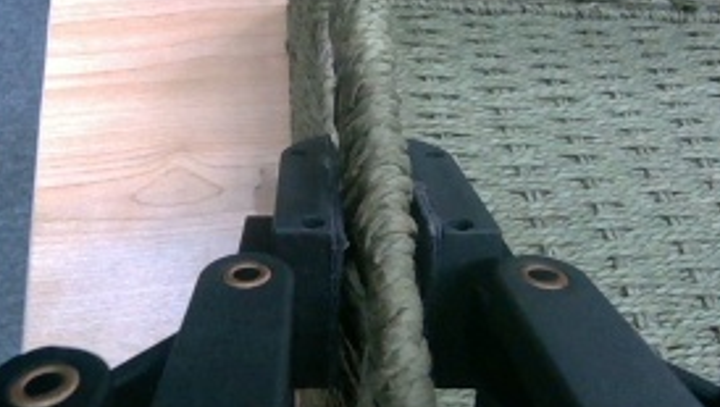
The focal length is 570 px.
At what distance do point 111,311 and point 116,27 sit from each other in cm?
12.4

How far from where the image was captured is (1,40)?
94.5cm

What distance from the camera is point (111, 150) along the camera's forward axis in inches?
7.89

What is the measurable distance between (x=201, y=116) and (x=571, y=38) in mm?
164

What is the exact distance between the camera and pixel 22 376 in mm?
57

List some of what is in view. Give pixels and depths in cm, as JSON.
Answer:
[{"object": "basket", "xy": [603, 51], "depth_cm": 25.5}]

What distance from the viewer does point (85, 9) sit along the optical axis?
231 millimetres

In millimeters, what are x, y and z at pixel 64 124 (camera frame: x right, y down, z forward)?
(-111, -29, 203)

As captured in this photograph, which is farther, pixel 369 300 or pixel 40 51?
pixel 40 51

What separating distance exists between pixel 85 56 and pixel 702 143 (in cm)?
25.1

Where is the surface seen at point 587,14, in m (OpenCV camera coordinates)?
(0.103, -0.087, 0.265)

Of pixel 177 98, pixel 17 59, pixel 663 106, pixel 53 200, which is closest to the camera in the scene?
pixel 53 200

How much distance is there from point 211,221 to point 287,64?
76 mm

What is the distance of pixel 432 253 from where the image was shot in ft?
0.258

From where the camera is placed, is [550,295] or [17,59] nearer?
[550,295]

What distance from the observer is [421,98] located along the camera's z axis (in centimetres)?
22.5

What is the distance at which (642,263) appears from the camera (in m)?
0.205

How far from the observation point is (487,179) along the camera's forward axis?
0.211m
